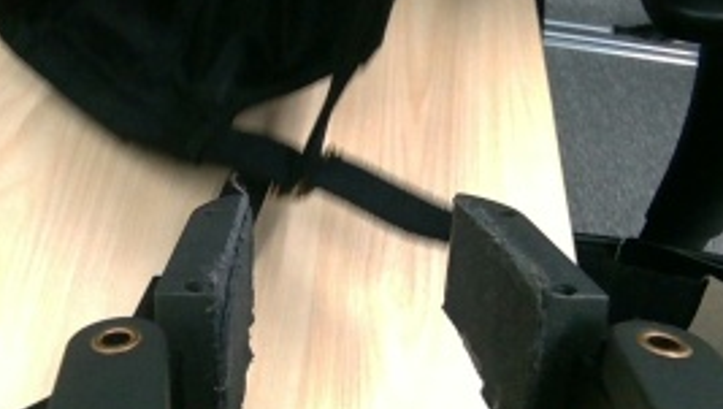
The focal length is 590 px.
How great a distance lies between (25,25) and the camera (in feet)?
0.856

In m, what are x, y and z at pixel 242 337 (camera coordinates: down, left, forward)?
(0.021, 0.019, 0.091)

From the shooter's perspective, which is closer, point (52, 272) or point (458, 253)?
point (458, 253)

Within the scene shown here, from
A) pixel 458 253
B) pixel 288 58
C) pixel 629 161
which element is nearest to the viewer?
pixel 458 253

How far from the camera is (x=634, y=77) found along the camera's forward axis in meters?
1.321

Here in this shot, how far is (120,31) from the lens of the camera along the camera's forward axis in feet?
0.872

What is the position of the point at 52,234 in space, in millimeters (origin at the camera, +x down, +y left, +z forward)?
(12, 125, 225)

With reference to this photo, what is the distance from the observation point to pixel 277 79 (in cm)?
26.6

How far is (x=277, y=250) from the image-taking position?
0.235 meters

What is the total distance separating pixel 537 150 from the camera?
0.929ft

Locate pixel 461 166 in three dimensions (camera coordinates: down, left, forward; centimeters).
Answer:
(-1.7, -4.4, 27.2)

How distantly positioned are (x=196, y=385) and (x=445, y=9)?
30.0 cm

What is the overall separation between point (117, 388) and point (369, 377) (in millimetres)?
160

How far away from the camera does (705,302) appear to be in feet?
1.091

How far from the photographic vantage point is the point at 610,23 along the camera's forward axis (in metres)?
1.408

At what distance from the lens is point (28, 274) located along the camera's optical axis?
214mm

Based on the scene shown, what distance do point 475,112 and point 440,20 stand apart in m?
0.069

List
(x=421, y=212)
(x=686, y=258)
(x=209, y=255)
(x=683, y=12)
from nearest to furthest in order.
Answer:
1. (x=209, y=255)
2. (x=421, y=212)
3. (x=683, y=12)
4. (x=686, y=258)

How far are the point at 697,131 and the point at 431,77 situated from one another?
25.3 cm

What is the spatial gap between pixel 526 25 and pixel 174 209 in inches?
8.62

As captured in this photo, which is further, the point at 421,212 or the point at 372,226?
the point at 372,226

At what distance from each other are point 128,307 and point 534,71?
0.230m

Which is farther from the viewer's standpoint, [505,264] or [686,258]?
[686,258]
